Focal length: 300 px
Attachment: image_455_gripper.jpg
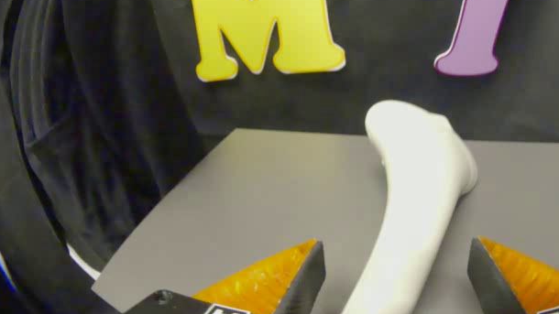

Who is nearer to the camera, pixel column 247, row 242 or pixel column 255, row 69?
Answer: pixel column 247, row 242
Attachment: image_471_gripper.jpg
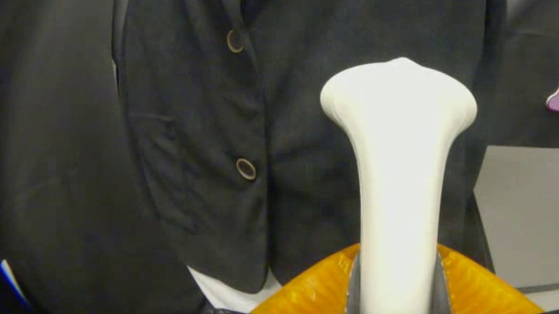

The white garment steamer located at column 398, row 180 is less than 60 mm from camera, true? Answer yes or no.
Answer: no
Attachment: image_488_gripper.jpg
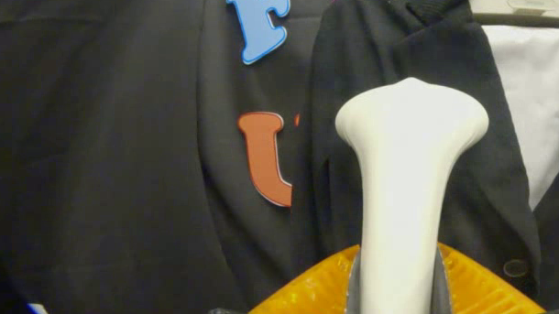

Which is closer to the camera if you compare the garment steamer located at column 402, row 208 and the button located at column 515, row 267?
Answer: garment steamer
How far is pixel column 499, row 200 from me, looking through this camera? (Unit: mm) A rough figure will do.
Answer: 158
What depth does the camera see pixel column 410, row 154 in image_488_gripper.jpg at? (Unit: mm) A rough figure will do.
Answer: 120
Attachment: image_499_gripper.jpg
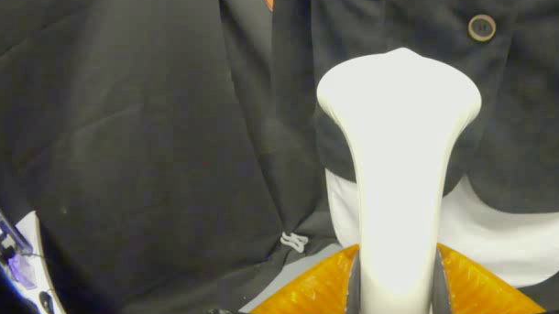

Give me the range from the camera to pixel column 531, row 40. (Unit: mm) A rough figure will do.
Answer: 146
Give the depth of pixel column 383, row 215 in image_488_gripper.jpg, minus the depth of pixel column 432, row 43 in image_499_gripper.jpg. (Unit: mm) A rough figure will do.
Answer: -80
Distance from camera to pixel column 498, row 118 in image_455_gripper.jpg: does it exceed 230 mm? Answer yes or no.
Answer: yes
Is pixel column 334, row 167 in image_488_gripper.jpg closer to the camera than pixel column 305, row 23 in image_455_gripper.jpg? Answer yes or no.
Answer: yes
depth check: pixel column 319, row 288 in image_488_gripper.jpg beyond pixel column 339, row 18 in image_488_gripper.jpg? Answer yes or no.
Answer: no
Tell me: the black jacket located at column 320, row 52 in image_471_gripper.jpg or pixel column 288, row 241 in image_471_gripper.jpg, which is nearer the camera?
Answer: black jacket located at column 320, row 52 in image_471_gripper.jpg
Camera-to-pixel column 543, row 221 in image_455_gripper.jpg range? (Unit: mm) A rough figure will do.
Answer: 151
